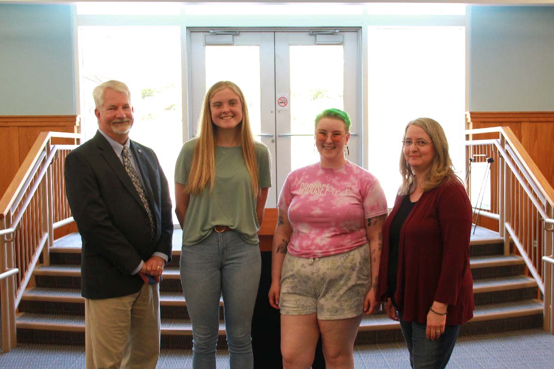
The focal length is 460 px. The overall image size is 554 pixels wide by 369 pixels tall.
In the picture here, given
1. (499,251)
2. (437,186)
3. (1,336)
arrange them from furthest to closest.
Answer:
(499,251) > (1,336) > (437,186)

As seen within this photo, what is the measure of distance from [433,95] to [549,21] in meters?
1.53

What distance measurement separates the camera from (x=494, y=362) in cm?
327

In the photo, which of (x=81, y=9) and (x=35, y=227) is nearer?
(x=35, y=227)

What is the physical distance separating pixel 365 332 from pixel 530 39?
4165 millimetres

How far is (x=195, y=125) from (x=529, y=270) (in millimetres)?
3904

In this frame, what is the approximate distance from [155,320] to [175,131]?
3983mm

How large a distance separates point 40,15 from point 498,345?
221 inches

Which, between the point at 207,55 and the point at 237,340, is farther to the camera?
the point at 207,55

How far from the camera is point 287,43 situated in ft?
18.4

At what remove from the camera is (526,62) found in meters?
5.54

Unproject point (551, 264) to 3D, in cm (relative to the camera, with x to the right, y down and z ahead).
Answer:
(231, 67, 389)

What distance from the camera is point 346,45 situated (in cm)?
570

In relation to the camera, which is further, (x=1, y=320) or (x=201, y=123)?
(x=1, y=320)

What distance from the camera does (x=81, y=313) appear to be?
3.85 m

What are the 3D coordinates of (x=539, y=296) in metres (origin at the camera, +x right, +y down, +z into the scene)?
(2.54, 1.09, 4.47)

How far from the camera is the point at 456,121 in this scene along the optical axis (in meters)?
5.82

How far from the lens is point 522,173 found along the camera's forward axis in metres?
4.51

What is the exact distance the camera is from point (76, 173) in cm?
181

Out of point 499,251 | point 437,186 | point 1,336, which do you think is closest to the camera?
point 437,186

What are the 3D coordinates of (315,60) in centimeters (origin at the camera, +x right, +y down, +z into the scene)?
(47, -153, 568)

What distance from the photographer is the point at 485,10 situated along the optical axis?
548 centimetres

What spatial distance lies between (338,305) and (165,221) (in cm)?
85
